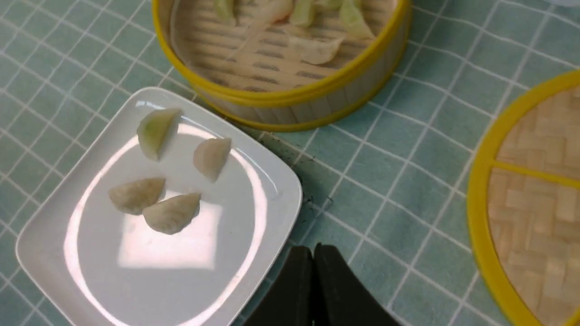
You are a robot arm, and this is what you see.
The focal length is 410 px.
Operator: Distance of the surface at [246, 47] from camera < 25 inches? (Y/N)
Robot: Y.
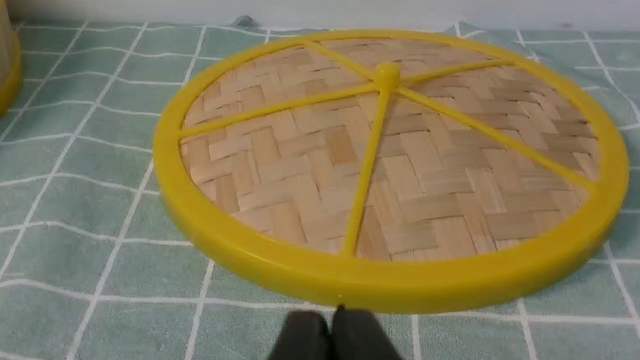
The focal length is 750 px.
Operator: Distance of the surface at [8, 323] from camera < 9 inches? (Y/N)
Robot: N.
